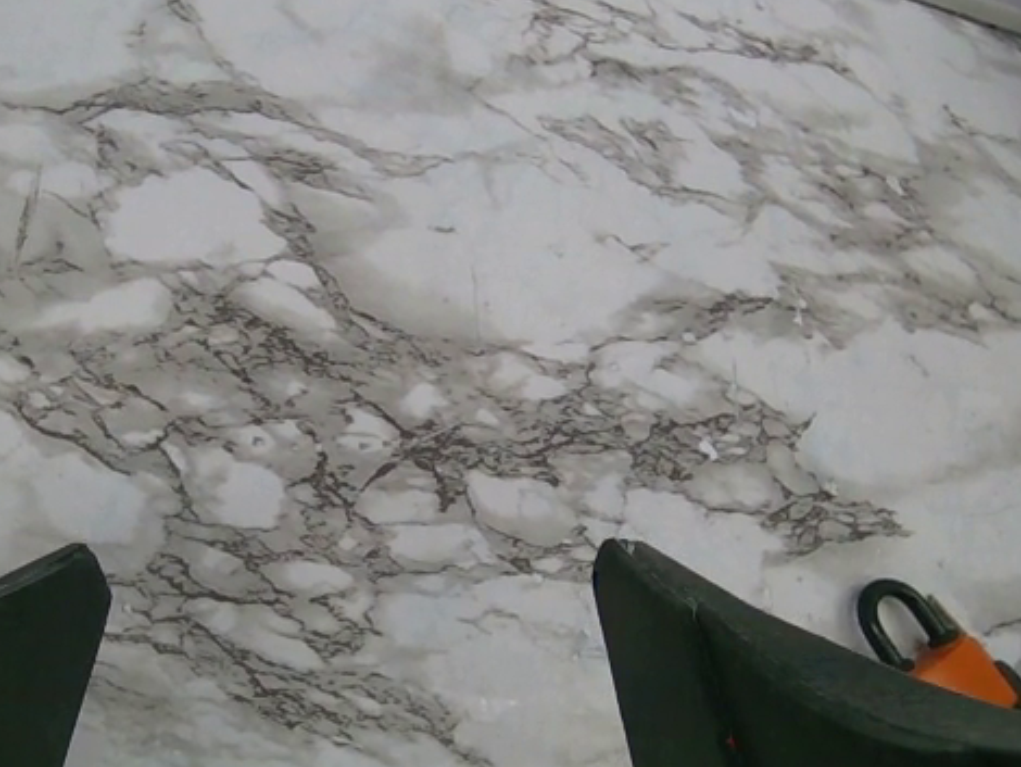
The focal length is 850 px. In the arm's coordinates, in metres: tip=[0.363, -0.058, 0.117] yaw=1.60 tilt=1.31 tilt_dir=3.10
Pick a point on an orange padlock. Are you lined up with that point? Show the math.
Orange padlock: at (954, 661)
Going straight down, the gripper lands at: (255, 666)
Error right in the picture: about 0.235 m
Error up in the picture: about 0.009 m
Picture right, in the arm's axes = (cos(yaw), sin(yaw)) = (cos(1.60), sin(1.60)) = (-0.029, 1.000)
Picture up, in the arm's axes = (-sin(yaw), cos(yaw)) = (-1.000, -0.029)
Move = error right * picture right + error up * picture up = 0.235 * (-0.029, 1.000) + 0.009 * (-1.000, -0.029) = (-0.016, 0.235) m
Goal = tip + move = (0.363, -0.058) + (-0.016, 0.235) = (0.347, 0.177) m
Distance to move = sqrt((-0.016)^2 + 0.235^2) = 0.236 m
Lined up (within 0.02 m)? 0.236 >= 0.02, so no
